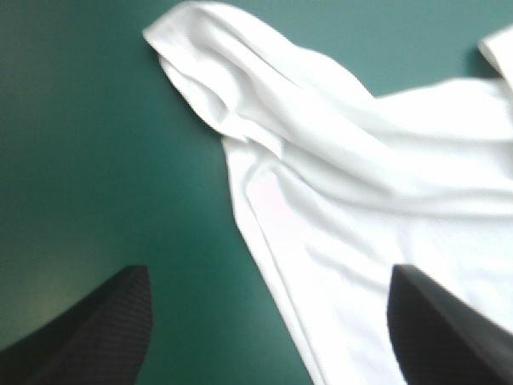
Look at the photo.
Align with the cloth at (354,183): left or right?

right

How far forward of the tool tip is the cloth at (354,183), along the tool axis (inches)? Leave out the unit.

7.2

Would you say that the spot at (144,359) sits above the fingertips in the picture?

no

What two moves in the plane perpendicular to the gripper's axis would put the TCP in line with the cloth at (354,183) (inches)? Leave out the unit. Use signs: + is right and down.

2.4, 1.4

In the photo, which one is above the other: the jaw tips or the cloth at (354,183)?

the cloth at (354,183)

